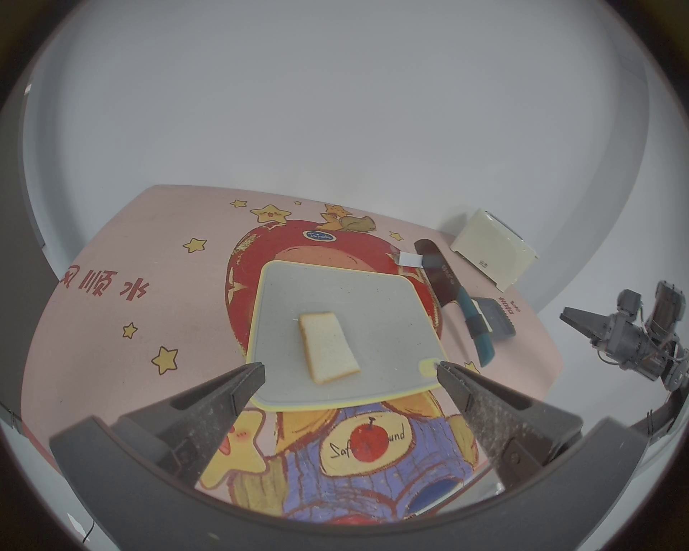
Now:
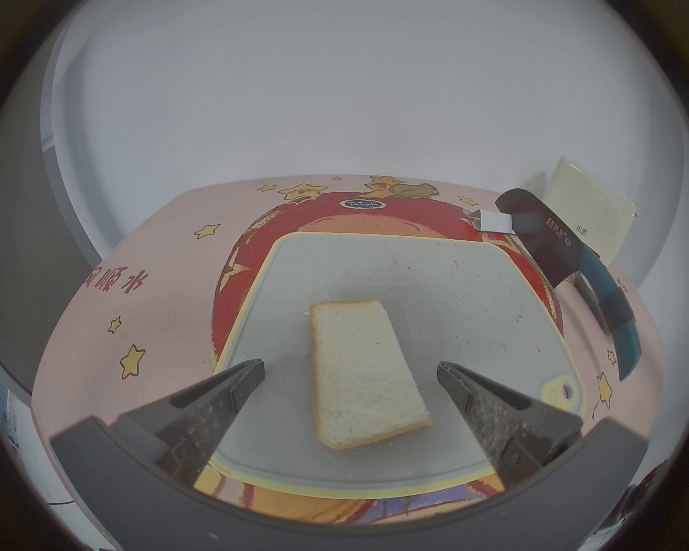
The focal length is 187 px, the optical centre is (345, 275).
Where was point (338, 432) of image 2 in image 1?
[321, 376]
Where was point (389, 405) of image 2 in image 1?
[342, 363]
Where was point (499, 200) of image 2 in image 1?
[416, 243]
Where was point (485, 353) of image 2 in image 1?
[388, 342]
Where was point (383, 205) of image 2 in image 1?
[334, 238]
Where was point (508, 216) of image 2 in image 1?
[420, 256]
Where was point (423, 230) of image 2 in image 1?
[359, 264]
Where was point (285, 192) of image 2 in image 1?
[257, 213]
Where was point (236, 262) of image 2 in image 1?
[234, 280]
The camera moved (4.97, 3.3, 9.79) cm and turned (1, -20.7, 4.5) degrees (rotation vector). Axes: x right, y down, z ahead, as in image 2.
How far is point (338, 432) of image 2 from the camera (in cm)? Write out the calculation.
In image 1: (321, 376)
Lens distortion: too large to triangulate
Depth ≈ 6.8 cm
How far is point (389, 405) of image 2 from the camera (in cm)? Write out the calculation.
In image 1: (342, 363)
Lens distortion: too large to triangulate
Depth ≈ 7.7 cm
